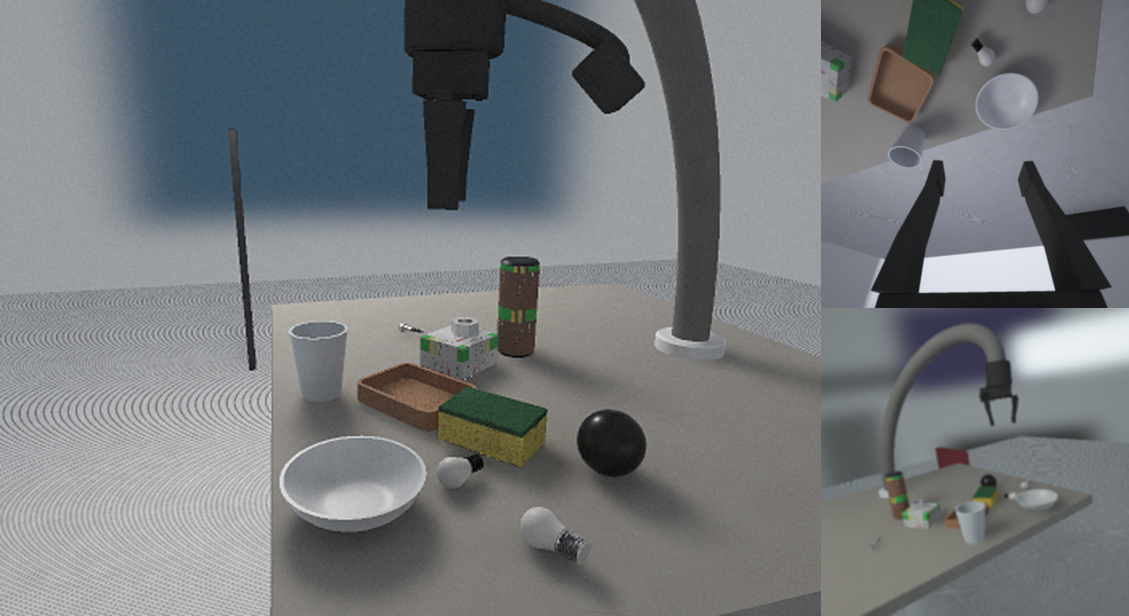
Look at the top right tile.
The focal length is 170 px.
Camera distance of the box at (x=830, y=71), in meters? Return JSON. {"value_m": 0.255}
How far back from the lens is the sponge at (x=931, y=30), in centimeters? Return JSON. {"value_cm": 22.4}
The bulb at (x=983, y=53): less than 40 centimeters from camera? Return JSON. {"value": true}
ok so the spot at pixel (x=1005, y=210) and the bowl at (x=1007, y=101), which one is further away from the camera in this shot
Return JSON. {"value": "spot at pixel (x=1005, y=210)"}
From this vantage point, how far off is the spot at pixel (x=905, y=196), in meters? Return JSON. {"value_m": 2.277}
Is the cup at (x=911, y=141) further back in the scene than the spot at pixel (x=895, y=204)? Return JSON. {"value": false}
